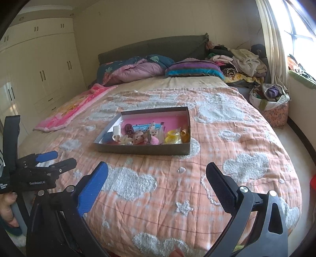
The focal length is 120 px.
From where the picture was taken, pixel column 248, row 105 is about 48 cm away.
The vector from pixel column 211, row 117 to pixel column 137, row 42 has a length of 225 cm.
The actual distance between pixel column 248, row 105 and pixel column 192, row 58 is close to 131 cm.
